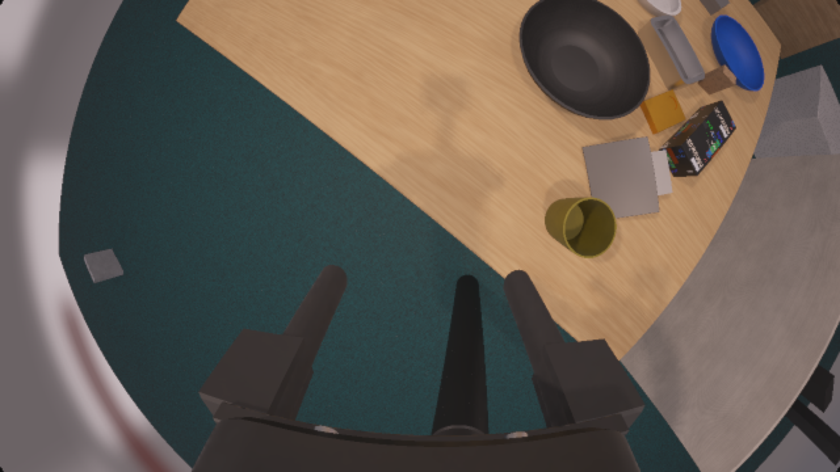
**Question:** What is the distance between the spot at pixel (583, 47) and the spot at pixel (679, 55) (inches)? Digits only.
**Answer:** 6.3

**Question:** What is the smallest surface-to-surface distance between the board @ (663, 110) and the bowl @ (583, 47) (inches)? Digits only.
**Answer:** 1.2

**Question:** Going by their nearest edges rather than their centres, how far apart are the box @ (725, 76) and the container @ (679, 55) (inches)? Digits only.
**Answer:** 0.7

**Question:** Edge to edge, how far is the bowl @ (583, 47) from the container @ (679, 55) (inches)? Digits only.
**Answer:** 2.0

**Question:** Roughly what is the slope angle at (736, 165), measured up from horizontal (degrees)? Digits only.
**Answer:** 0

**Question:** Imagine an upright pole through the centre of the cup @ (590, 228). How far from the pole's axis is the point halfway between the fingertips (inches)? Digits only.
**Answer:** 5.2

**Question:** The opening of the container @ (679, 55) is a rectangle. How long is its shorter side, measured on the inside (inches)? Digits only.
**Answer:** 1.7

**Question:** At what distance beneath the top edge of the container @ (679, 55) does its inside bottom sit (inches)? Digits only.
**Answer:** 1.3

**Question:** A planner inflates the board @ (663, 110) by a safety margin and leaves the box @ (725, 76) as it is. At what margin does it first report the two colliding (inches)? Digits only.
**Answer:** 2.8

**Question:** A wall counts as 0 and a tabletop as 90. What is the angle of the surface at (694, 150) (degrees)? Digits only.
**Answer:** 89

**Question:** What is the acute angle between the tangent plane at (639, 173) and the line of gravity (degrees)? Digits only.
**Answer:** 70

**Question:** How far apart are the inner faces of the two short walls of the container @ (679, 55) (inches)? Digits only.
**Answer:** 3.3

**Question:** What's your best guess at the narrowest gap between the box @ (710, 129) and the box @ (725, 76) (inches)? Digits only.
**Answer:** 1.4

